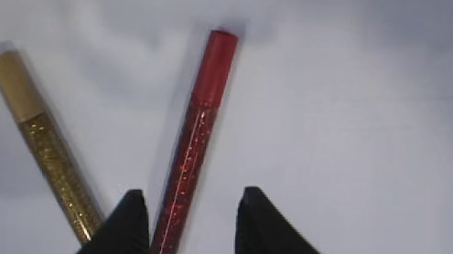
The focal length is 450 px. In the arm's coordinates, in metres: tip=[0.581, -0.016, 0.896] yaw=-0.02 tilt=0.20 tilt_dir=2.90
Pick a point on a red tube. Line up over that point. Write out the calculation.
Red tube: at (194, 148)
Spot straight below the gripper: (222, 95)
Gap right in the picture ≈ -0.011 m
Gap up in the picture ≈ -0.025 m
Picture right, in the arm's axes = (cos(yaw), sin(yaw)) = (cos(-0.02), sin(-0.02)) = (1.000, -0.020)
Picture up, in the arm's axes = (-sin(yaw), cos(yaw)) = (0.020, 1.000)
Move = gap right · picture right + gap up · picture up = -0.011 · (1.000, -0.020) + (-0.025) · (0.020, 1.000) = (-0.011, -0.025) m
New position = tip + move = (0.581, -0.016) + (-0.011, -0.025) = (0.570, -0.041) m
Distance to move = √((-0.011)² + (-0.025)²) = 0.027 m
Lined up already (within 0.02 m)? 0.027 ≥ 0.02, so no
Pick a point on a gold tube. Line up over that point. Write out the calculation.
Gold tube: at (46, 144)
Spot straight below the gripper: (222, 95)
Gap right in the picture ≈ -0.083 m
Gap up in the picture ≈ -0.029 m
Picture right, in the arm's axes = (cos(yaw), sin(yaw)) = (cos(-0.02), sin(-0.02)) = (1.000, -0.020)
Picture up, in the arm's axes = (-sin(yaw), cos(yaw)) = (0.020, 1.000)
Move = gap right · picture right + gap up · picture up = -0.083 · (1.000, -0.020) + (-0.029) · (0.020, 1.000) = (-0.084, -0.027) m
New position = tip + move = (0.581, -0.016) + (-0.084, -0.027) = (0.497, -0.043) m
Distance to move = √((-0.084)² + (-0.027)²) = 0.088 m
Lined up already (within 0.02 m)? 0.088 ≥ 0.02, so no
